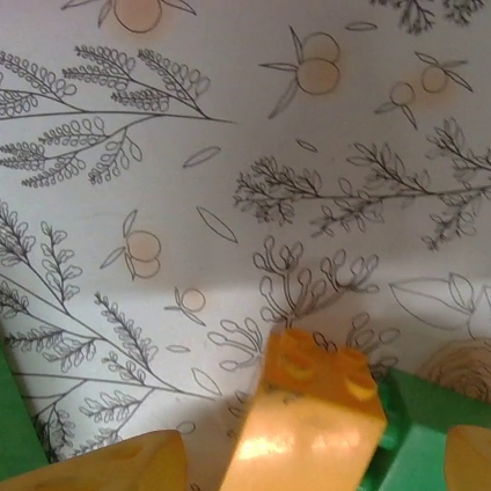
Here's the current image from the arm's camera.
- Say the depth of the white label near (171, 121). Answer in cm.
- There isn't a white label in this view.
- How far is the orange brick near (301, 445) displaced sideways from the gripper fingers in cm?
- Estimate: 0.3 centimeters left.
